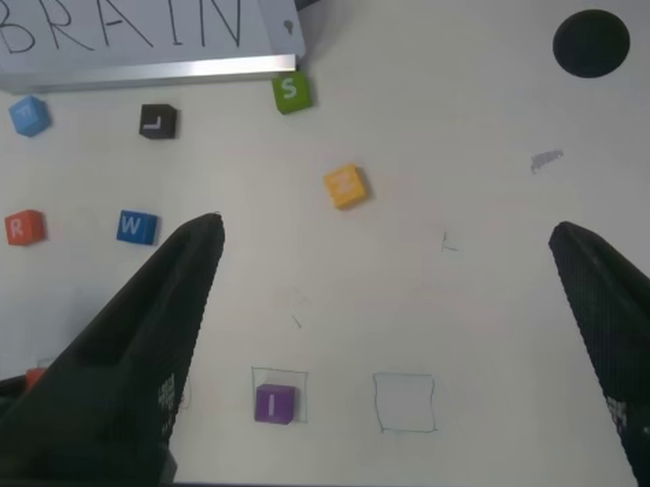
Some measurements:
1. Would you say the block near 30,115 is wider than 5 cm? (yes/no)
no
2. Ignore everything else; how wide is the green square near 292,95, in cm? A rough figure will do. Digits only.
3
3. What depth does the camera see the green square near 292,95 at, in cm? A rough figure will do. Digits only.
40
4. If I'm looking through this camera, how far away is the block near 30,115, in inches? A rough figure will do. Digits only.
18
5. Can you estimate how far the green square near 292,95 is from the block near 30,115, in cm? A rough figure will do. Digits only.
28
